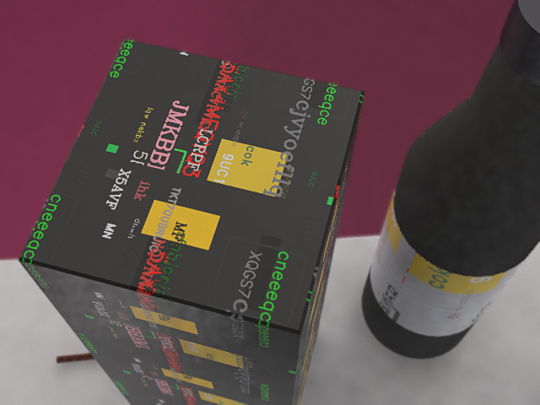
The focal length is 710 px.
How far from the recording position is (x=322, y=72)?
1.517 metres

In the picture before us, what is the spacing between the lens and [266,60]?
153.2cm

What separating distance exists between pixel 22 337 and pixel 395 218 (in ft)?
0.712

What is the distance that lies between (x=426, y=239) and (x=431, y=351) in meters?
0.119

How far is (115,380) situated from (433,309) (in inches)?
5.45

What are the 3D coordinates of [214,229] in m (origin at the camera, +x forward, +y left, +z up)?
(0.176, 0.014, -0.007)

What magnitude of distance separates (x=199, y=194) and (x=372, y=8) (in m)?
1.506

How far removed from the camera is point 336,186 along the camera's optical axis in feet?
0.597

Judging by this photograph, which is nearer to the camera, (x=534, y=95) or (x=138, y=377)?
(x=534, y=95)

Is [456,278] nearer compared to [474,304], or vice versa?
[456,278]

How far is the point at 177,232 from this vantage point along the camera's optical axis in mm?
176

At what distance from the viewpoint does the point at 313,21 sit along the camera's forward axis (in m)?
1.584

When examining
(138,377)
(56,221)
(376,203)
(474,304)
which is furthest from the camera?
(376,203)

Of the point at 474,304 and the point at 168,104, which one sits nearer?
the point at 168,104

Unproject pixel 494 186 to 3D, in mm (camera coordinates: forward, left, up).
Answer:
(236, -74, 5)

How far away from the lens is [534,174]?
23.2 cm

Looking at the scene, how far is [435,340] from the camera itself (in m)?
0.348

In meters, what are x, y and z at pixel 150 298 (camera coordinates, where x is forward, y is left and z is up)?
(0.171, 0.029, -0.023)

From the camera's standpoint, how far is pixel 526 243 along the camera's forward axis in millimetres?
256

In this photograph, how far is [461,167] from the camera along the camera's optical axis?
239 mm

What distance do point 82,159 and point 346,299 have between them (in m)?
0.236

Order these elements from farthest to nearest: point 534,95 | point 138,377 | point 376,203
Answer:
point 376,203, point 138,377, point 534,95

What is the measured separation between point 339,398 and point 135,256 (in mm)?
225
